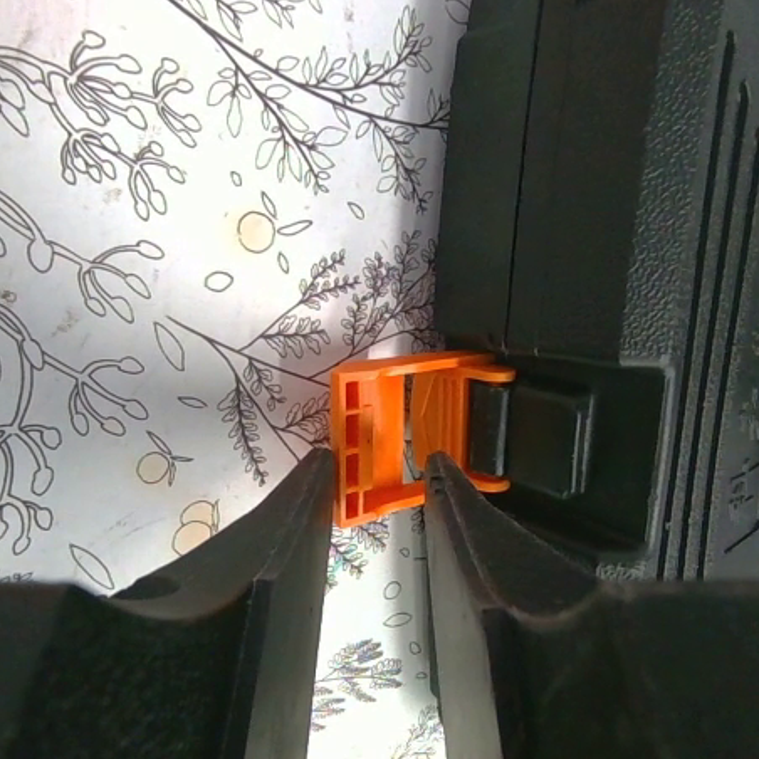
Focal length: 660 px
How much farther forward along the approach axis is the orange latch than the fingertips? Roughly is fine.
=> approx. 0.01 meters
